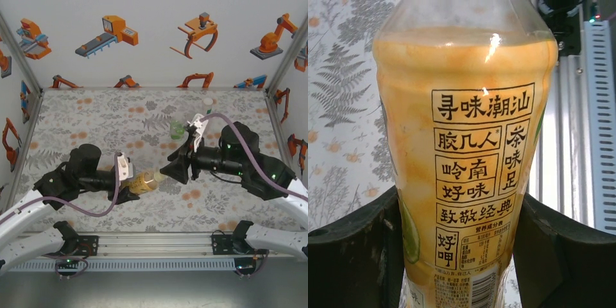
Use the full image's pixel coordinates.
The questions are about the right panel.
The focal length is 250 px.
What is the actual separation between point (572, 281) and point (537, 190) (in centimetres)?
30.0

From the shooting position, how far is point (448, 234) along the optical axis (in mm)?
85

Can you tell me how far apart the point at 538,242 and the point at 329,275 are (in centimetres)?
6.3

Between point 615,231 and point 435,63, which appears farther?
point 615,231

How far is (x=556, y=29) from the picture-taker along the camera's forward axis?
41.1 cm

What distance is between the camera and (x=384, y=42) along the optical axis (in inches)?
2.61

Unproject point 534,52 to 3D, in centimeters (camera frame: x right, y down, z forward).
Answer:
(1.8, -2.6, 6.4)

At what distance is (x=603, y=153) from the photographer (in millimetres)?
367

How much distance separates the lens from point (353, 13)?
0.45 meters

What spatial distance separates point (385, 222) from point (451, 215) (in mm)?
28

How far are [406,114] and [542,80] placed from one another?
0.04 m

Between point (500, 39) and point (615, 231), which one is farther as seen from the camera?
point (615, 231)

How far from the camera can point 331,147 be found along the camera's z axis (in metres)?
0.38

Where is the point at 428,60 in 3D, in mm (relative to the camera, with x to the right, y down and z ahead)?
(-8, -23, 60)

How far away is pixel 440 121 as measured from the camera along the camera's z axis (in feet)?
0.22

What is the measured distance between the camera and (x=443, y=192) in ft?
0.26
